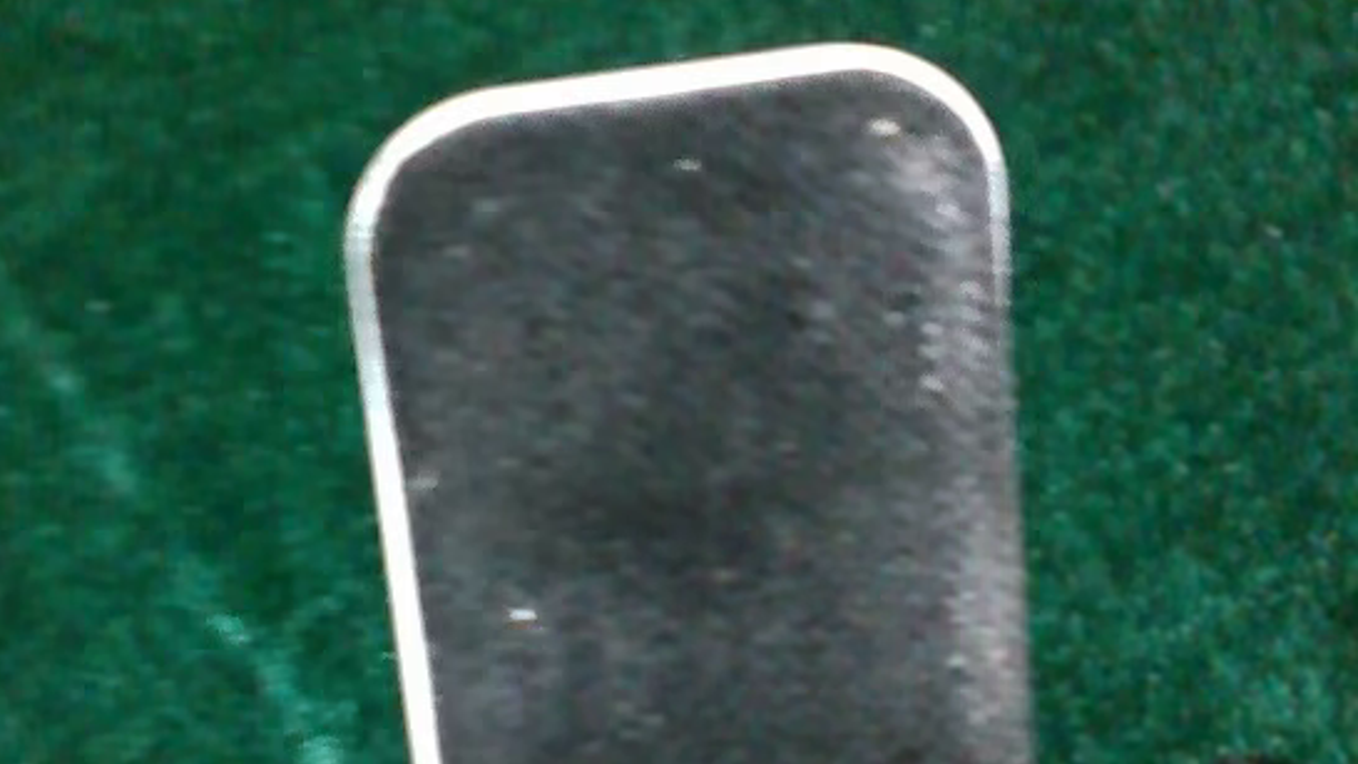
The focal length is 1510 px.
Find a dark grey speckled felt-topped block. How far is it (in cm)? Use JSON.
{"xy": [680, 314], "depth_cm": 12.6}
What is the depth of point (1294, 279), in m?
0.16
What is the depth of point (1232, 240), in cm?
15.7
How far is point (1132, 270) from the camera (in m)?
0.16
